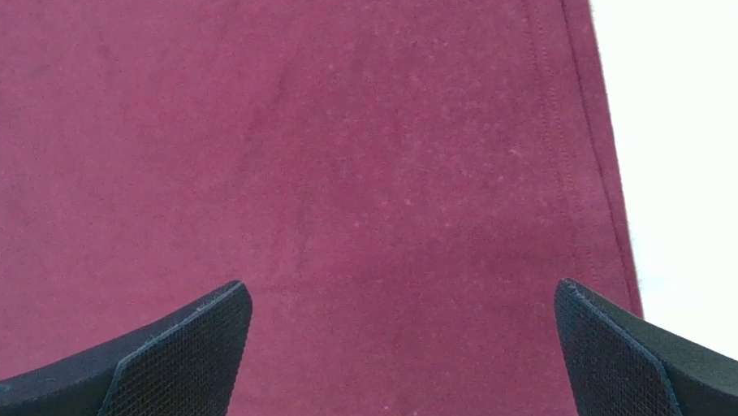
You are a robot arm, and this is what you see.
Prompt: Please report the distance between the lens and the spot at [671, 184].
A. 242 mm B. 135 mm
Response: A.

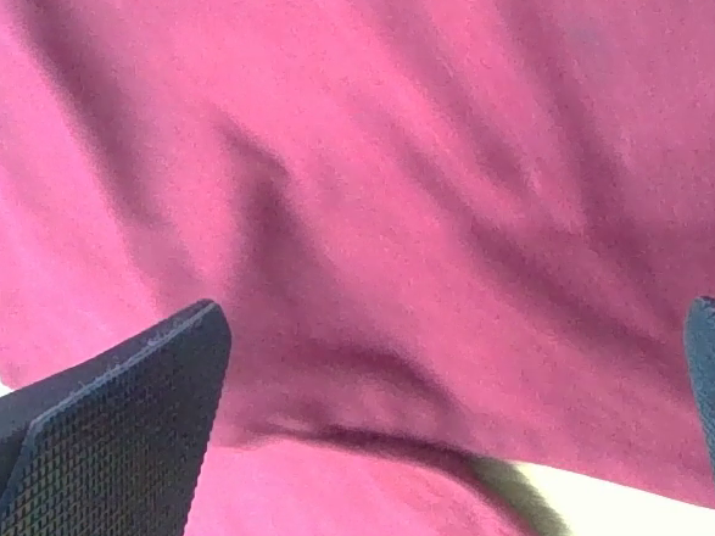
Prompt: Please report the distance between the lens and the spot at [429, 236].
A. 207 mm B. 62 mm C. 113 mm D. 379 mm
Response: A.

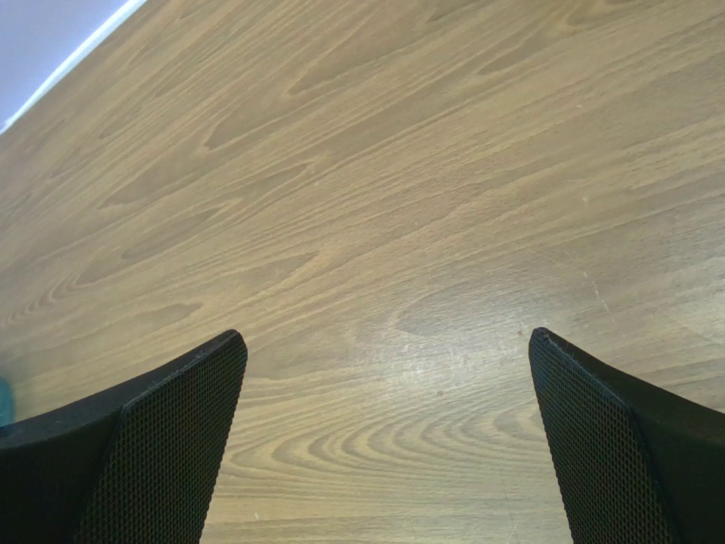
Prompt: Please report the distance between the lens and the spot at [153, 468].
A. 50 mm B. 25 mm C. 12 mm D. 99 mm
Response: D.

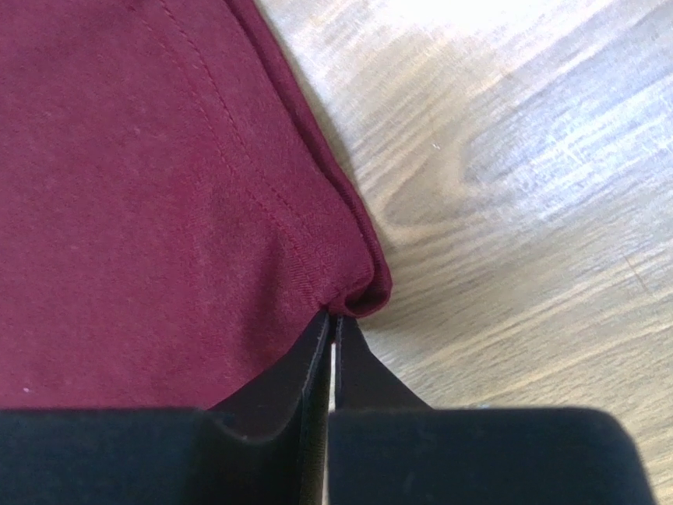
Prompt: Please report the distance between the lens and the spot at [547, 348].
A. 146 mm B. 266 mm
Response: A.

